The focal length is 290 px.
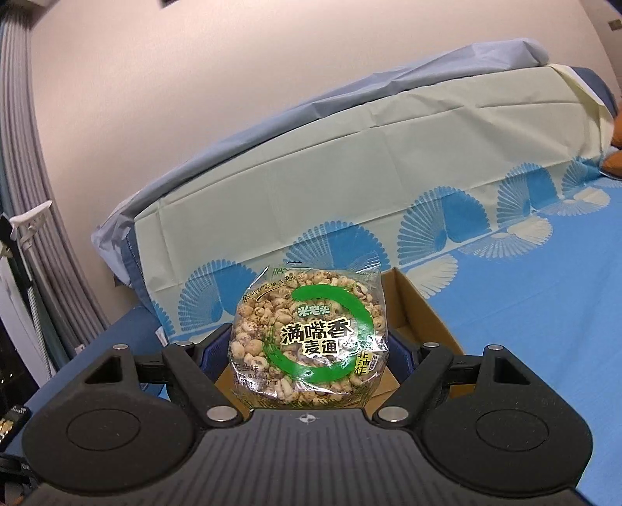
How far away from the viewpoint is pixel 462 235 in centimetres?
66.3

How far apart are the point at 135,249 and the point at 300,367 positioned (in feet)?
2.626

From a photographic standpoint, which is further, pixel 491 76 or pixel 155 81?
pixel 155 81

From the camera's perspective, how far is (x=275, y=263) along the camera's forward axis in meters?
0.708

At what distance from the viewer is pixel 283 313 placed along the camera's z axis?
119 millimetres

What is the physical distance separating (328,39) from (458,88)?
438mm

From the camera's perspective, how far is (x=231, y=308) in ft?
2.375

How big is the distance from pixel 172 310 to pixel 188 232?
22.0cm

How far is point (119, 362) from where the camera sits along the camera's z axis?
7.4 centimetres

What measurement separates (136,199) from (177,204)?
15.6 cm

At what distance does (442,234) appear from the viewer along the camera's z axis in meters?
0.668

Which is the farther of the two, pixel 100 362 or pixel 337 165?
pixel 337 165

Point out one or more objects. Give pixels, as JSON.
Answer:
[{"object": "green ring", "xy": [306, 334]}]

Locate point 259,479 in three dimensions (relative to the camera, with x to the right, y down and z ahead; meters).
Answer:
(-0.008, 0.037, 0.038)

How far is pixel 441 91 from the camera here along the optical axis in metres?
0.645

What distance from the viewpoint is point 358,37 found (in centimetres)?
73.6

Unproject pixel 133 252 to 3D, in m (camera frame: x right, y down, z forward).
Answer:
(-0.505, -0.022, 0.732)
